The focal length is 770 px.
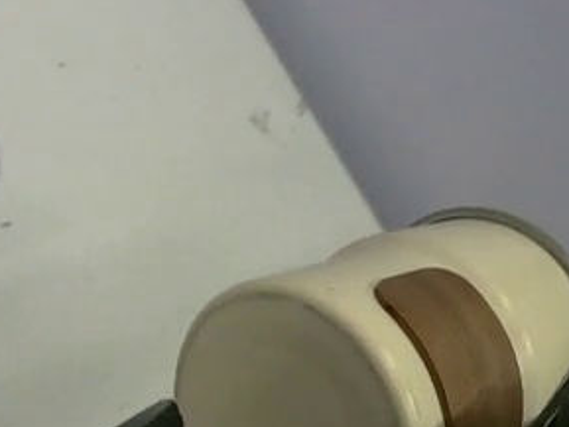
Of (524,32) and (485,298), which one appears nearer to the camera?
(485,298)

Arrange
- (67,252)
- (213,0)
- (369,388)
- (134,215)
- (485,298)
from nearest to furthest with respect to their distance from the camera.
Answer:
(369,388), (485,298), (67,252), (134,215), (213,0)

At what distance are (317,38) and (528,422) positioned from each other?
75.3cm

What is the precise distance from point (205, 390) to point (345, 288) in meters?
0.04

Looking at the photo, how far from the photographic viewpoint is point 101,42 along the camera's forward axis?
0.65 meters

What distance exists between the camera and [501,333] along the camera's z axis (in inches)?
6.06

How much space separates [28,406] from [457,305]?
34.5 cm

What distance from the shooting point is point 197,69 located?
2.382 feet

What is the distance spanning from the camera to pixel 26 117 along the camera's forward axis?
555 millimetres

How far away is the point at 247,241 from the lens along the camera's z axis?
2.105 ft

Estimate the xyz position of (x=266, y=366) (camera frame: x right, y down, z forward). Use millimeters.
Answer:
(-3, 30, 150)

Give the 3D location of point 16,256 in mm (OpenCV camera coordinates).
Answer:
(-157, 28, 487)

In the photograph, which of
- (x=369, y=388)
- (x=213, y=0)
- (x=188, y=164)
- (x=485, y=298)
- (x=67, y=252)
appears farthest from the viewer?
(x=213, y=0)

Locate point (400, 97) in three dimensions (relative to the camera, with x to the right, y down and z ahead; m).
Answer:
(0.125, -0.122, 0.830)

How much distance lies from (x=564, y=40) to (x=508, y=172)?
13.8 cm

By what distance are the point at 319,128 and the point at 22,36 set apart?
12.76 inches

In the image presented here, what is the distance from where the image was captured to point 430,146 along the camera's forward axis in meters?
0.82

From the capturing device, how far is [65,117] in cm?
57.9

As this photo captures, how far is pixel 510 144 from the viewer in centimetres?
77.1

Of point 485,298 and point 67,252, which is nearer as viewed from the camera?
point 485,298

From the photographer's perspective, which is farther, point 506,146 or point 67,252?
point 506,146

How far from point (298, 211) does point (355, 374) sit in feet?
1.90

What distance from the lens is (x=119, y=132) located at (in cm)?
60.9
